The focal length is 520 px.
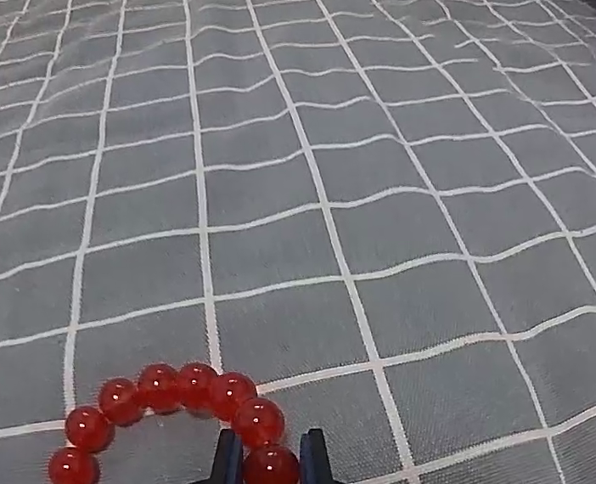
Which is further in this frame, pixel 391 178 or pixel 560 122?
pixel 560 122

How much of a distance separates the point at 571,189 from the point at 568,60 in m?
0.16

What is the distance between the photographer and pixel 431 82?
0.29m

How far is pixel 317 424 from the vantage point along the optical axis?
0.487ft

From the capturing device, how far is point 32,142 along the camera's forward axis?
25.8 cm

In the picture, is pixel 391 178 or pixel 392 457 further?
pixel 391 178

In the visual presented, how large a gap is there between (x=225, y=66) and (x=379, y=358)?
21.1cm

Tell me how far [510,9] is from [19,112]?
37.8cm

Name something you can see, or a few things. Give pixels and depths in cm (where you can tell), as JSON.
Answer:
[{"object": "red bead bracelet", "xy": [127, 412]}, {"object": "bedspread", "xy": [263, 106], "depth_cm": 26.9}]

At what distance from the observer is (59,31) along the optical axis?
359mm

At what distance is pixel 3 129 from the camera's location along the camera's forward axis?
0.884 ft

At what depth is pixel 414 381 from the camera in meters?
0.16

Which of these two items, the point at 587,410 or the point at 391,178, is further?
the point at 391,178

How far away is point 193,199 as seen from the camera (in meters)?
0.22

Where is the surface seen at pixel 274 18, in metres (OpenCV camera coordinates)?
(-0.015, -0.160, 0.349)

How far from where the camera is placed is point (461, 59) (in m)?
0.31

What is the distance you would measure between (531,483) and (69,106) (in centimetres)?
29.4

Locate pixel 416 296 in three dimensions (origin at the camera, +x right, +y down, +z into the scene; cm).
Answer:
(4.2, 1.9, 18.2)
